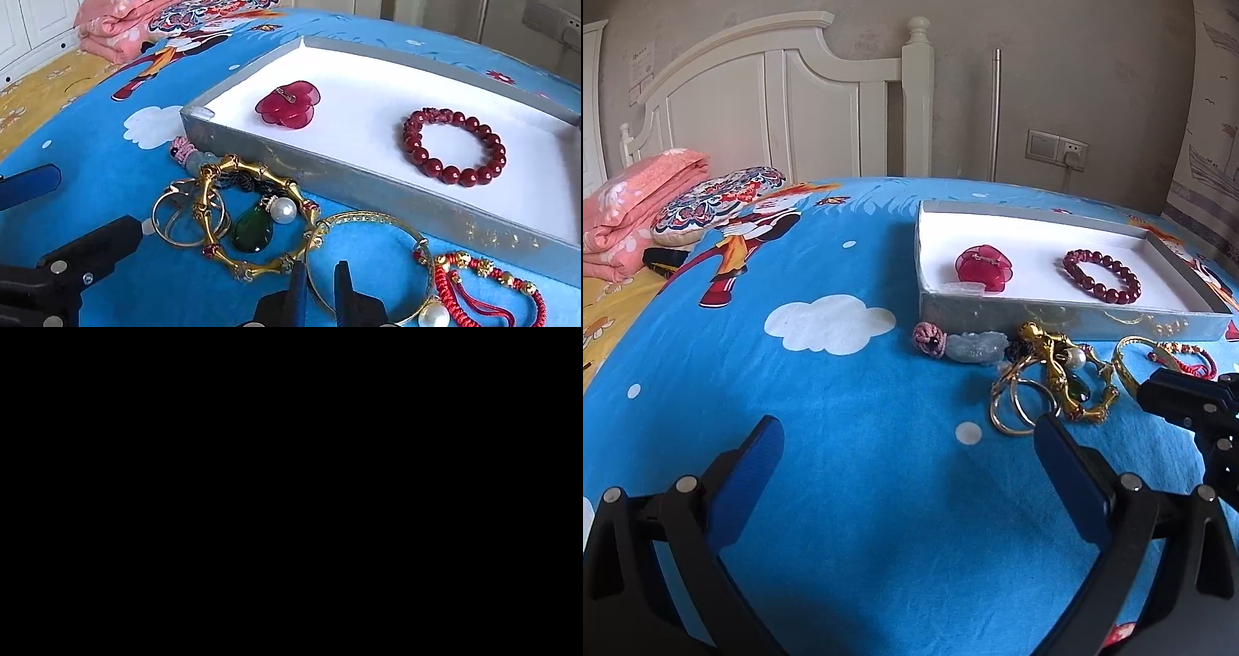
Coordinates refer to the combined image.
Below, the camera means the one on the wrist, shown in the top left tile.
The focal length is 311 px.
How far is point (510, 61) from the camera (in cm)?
35.7
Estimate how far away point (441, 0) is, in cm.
64.3
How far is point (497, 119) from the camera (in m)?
0.229
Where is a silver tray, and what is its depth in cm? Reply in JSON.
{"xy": [367, 191], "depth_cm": 15.3}
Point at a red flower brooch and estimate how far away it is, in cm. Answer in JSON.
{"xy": [288, 104], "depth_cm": 20.2}
